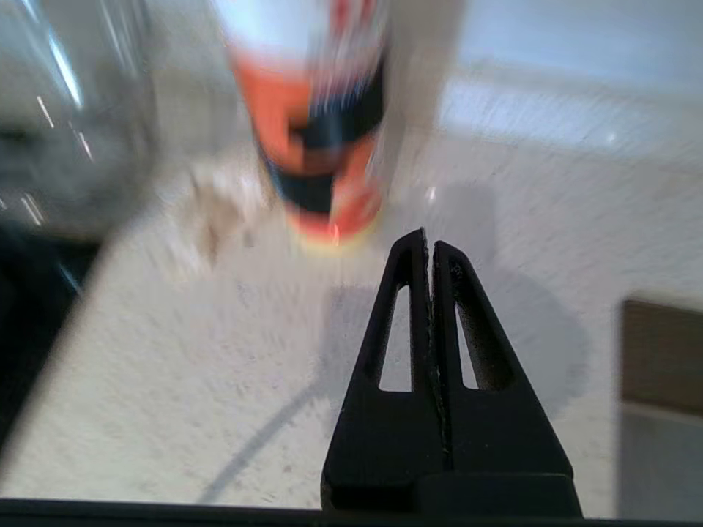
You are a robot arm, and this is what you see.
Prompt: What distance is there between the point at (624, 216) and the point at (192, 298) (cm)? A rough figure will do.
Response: ~25 cm

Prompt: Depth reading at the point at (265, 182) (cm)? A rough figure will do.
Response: ~27 cm

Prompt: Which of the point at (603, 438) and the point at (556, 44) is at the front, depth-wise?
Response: The point at (603, 438)

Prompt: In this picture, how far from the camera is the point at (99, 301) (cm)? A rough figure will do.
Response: ~25 cm

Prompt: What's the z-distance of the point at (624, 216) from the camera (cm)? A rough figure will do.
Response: ~27 cm

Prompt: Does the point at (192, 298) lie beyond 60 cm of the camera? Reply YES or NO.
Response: NO

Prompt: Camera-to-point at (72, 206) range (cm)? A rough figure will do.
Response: ~28 cm

